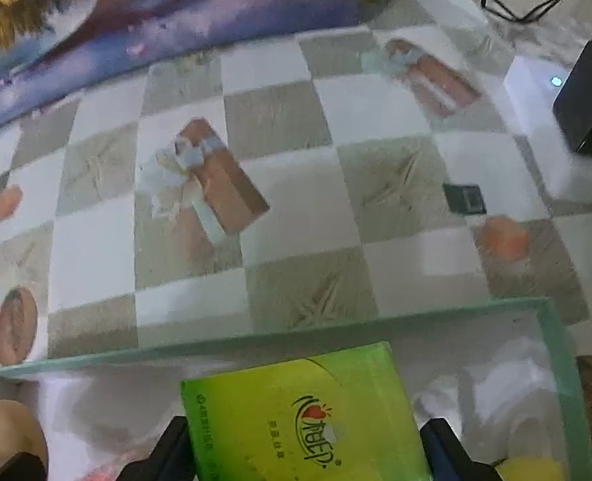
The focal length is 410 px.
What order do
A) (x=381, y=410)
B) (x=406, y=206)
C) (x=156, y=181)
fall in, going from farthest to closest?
(x=156, y=181)
(x=406, y=206)
(x=381, y=410)

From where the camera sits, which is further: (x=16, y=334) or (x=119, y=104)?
(x=119, y=104)

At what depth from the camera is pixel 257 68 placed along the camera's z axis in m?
0.289

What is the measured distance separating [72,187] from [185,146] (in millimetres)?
85

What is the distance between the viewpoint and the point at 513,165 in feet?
0.767

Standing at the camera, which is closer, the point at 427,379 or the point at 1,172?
the point at 427,379

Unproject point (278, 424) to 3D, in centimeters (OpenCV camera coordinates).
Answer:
(-0.5, 4.8, 9.9)

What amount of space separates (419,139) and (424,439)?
0.632 feet

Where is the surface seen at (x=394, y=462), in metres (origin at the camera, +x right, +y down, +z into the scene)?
(0.026, 0.057, 0.092)

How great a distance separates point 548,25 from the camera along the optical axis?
0.328 meters

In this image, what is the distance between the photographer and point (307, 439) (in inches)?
3.80

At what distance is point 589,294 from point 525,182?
8.0 centimetres

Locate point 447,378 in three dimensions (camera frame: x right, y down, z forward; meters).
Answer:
(0.071, 0.063, 0.172)

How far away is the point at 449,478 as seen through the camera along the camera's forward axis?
0.078 metres

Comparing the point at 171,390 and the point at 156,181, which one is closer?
the point at 171,390

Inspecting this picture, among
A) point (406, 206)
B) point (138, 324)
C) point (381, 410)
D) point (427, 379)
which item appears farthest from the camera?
point (406, 206)

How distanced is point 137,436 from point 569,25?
1.769 ft

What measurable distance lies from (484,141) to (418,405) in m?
0.174

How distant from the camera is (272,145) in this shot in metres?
0.246

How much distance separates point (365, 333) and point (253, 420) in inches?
3.29

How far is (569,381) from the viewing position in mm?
145

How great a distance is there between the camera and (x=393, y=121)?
251 millimetres

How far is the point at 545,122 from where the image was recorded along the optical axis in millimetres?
225
